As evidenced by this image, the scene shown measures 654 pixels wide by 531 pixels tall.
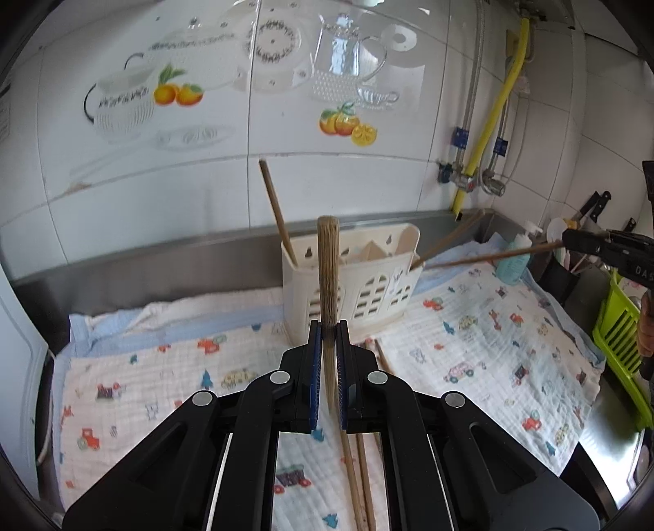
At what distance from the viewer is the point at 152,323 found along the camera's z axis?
0.301 metres

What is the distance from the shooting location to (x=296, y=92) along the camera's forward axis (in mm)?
273

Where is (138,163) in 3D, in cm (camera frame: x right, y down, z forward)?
(-24.3, -12.8, 23.3)

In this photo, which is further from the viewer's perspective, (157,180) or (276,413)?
(157,180)

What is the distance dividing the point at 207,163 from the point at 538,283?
2.525 ft

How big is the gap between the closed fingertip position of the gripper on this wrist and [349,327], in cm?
20.9

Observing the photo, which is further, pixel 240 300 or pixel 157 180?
pixel 240 300

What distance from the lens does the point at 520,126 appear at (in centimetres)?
45.3

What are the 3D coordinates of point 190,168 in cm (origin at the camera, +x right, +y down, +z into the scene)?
(-18.0, -12.4, 27.3)

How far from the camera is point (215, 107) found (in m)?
0.243

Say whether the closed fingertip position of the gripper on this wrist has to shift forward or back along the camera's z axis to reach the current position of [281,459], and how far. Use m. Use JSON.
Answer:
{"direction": "forward", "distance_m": 0.071}

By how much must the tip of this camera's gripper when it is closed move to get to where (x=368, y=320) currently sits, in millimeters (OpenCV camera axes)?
(55, 43, 211)

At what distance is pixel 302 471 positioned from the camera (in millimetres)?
193

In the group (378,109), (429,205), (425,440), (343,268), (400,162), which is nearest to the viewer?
(425,440)

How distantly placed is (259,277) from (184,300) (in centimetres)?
12.3

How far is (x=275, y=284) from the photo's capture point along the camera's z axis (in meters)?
0.404

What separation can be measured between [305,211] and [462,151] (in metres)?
0.325

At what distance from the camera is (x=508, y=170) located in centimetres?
53.3

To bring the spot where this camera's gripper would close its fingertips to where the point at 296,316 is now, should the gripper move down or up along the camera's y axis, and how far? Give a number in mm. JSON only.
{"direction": "down", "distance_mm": 26}

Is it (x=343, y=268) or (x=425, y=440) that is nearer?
(x=425, y=440)

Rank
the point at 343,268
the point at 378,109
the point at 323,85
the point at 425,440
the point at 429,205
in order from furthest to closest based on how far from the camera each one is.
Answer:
the point at 429,205
the point at 378,109
the point at 323,85
the point at 343,268
the point at 425,440

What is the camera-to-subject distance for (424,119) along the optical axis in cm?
37.3

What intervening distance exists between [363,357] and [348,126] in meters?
0.339

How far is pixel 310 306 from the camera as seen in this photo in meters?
0.279

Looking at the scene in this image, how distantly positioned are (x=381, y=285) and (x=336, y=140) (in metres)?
0.217

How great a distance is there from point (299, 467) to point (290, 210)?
0.344 metres

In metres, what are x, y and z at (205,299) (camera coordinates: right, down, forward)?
(-0.184, 0.053, 0.339)
